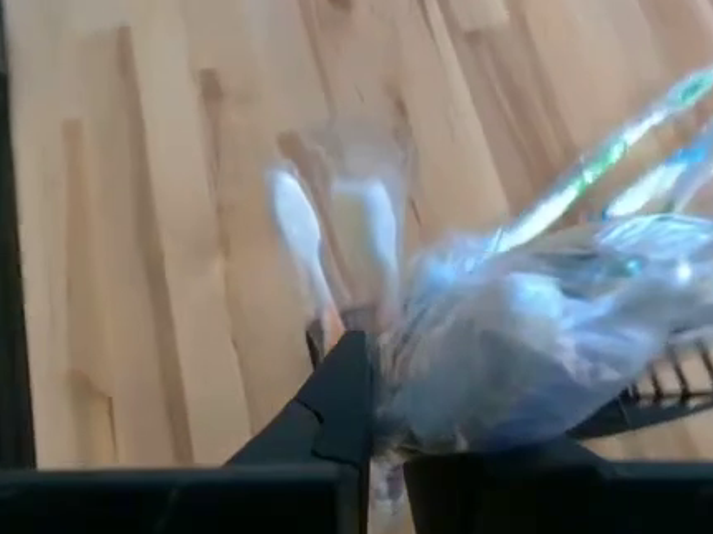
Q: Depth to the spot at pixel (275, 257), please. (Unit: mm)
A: 332 millimeters
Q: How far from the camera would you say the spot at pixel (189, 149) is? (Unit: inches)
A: 13.9 inches
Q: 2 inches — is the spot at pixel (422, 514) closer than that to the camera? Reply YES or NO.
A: NO
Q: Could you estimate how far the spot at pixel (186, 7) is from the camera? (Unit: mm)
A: 383 millimeters
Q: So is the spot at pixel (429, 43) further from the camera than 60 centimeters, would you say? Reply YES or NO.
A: NO
